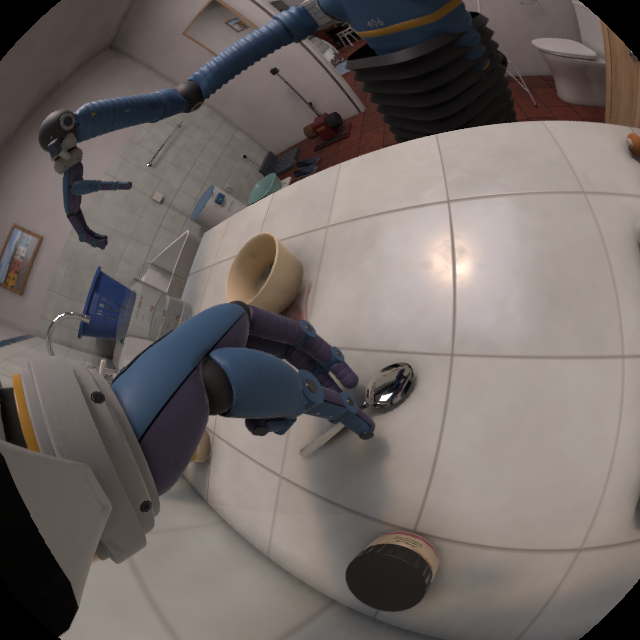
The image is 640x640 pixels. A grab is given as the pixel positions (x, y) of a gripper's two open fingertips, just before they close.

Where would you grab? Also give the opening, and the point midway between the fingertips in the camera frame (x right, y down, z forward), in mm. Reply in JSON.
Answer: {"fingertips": [[356, 541], [443, 584]], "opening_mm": 86, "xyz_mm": [63, 195, 121]}

